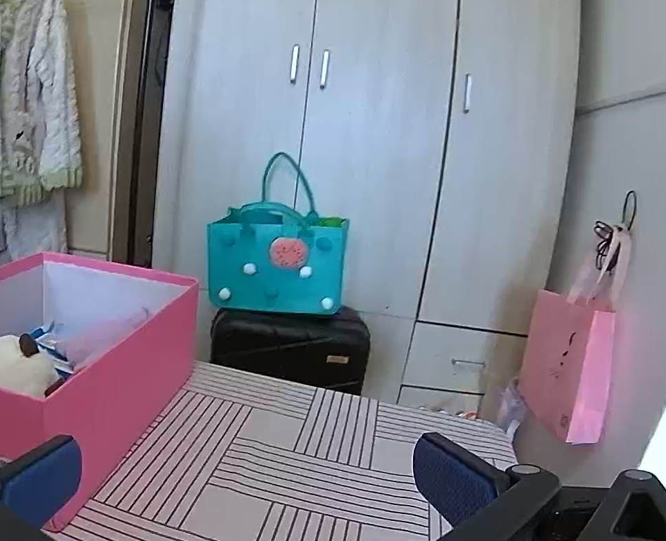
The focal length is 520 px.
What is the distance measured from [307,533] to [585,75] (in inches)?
51.69

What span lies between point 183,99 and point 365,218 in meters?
0.520

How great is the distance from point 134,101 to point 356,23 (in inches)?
25.07

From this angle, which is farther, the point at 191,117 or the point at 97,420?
the point at 191,117

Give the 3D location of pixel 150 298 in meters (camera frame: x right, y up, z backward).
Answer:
(-0.187, -0.027, -0.510)

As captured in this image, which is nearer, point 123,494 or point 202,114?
point 123,494

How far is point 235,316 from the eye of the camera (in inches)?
42.73

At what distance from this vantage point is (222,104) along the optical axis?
3.807 feet

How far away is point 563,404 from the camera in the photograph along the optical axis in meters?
0.902

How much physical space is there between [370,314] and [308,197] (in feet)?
1.070

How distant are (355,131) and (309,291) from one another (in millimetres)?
396

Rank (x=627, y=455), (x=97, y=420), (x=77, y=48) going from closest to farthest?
1. (x=97, y=420)
2. (x=627, y=455)
3. (x=77, y=48)

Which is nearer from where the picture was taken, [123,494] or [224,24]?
[123,494]

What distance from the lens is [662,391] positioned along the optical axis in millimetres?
697

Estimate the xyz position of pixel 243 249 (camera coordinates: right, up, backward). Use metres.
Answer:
(-0.183, 0.045, -1.058)

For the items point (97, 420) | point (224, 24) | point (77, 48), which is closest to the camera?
point (97, 420)

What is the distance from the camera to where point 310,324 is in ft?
3.621

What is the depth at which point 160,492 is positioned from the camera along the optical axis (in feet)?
1.111

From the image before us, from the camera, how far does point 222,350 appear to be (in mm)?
1064

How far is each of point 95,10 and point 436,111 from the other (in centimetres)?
92.9

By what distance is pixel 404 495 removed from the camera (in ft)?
1.286

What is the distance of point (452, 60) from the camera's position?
115.1 cm

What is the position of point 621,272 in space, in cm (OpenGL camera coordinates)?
(56.8, 1.0, -89.8)
